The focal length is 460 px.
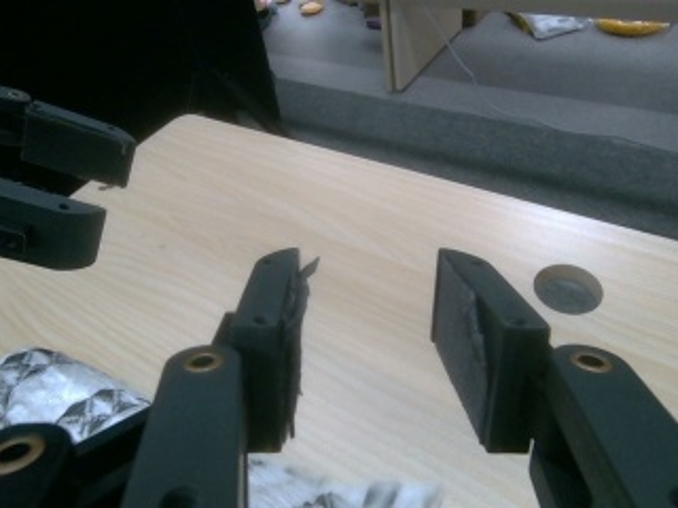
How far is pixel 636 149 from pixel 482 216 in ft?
4.04

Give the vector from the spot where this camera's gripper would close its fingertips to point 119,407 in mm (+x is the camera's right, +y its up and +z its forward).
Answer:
(-72, -40, 24)

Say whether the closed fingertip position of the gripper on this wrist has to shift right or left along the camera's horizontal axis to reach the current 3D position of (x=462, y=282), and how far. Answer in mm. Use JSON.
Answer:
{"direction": "right", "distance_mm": 18}

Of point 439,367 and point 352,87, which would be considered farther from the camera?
point 352,87

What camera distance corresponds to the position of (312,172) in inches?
20.22

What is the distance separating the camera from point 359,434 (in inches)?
12.37

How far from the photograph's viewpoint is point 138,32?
4.065ft

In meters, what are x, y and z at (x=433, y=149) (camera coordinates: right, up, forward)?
(0.316, 0.354, 1.563)

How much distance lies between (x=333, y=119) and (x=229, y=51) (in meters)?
0.51

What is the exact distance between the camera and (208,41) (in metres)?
1.37

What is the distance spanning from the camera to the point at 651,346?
32.5 cm

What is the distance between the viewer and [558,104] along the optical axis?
1558 mm

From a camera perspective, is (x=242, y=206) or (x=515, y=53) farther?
(x=515, y=53)

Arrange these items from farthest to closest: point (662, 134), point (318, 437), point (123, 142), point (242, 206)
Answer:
point (662, 134) > point (242, 206) > point (318, 437) > point (123, 142)

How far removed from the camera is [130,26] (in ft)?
3.98

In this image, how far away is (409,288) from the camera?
15.31 inches

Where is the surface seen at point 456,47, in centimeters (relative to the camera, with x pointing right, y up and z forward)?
(48.7, 85.9, 192.0)

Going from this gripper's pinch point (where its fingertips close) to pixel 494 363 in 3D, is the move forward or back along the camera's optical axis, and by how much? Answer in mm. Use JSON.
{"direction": "back", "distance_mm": 37}

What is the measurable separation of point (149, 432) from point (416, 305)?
335 millimetres

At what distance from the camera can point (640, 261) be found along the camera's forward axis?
373 millimetres

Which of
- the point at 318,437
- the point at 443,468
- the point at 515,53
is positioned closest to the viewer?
the point at 443,468

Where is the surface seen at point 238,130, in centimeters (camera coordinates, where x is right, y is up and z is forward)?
(-13.2, 16.2, 59.6)

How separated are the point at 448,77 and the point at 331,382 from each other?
5.488 feet

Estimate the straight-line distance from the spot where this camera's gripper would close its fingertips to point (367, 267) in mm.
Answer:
299

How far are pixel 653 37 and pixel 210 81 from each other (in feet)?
5.38

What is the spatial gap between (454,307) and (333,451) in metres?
0.25

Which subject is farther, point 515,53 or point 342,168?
point 515,53
